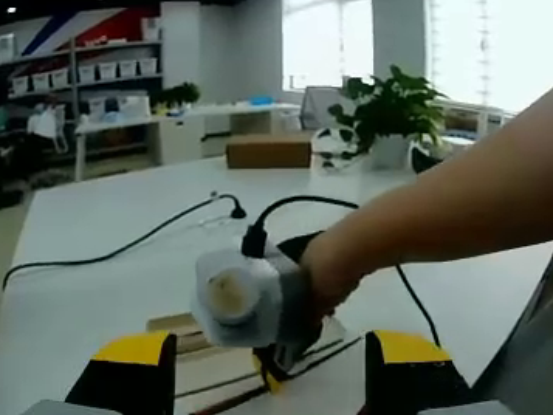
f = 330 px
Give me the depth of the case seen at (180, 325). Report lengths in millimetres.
Seen from the camera, the case seen at (180, 325) lies at a depth of 396 millimeters.
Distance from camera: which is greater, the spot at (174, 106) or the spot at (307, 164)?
Of the spot at (174, 106) and the spot at (307, 164), the one farther from the camera is the spot at (174, 106).
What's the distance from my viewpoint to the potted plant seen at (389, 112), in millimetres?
From the lens, the potted plant seen at (389, 112) is about 1051 millimeters away.
